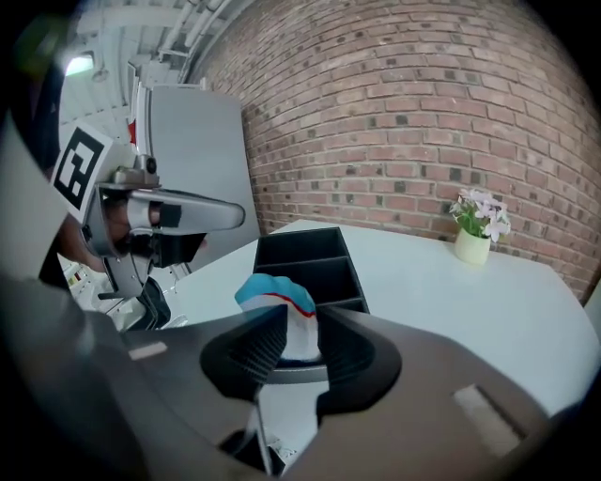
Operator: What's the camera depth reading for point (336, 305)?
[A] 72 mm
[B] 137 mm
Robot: B
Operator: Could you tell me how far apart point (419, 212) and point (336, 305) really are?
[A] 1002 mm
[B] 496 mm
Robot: B
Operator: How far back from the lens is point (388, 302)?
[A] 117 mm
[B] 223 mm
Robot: B
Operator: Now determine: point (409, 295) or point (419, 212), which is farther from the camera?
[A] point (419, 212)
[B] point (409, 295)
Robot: A
